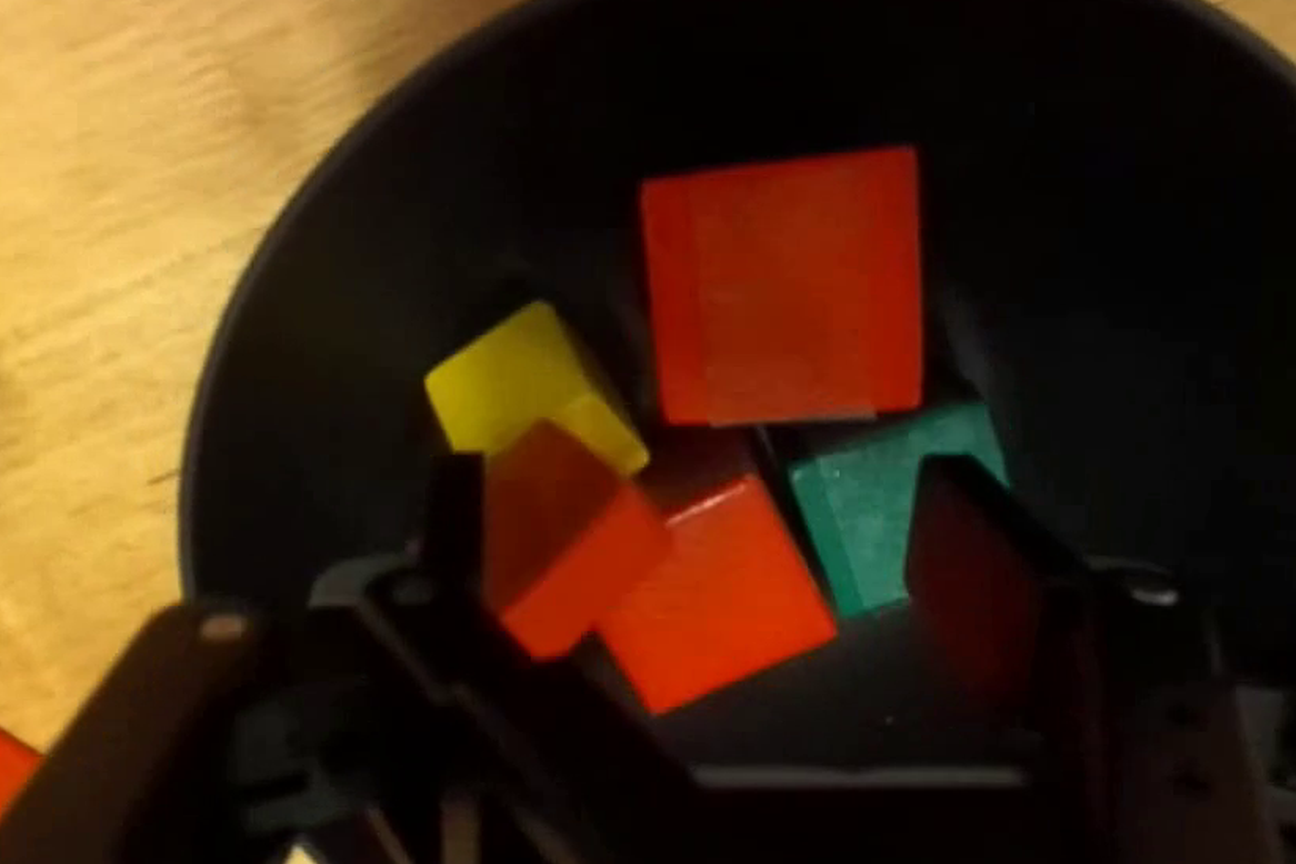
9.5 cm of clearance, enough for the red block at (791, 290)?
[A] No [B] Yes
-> B
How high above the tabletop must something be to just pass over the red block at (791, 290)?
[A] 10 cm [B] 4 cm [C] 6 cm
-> B
